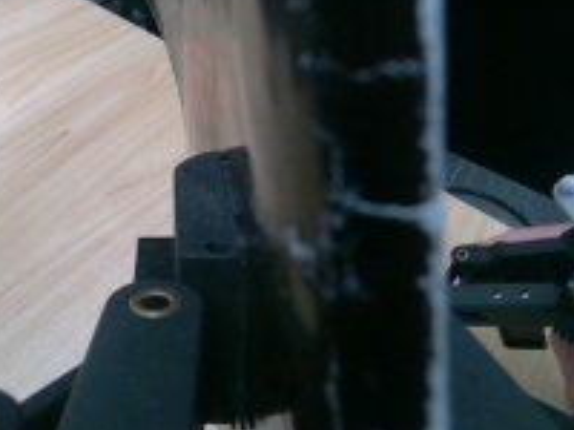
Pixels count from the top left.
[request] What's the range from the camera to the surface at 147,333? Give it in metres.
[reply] About 0.07 m.
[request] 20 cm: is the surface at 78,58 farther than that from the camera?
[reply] Yes.
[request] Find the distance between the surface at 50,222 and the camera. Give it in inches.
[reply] About 14 in.
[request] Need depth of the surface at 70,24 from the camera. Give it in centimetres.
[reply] About 48 cm.
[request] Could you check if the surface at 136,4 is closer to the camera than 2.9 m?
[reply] Yes.
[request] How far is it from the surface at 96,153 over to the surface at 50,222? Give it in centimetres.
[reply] About 7 cm.
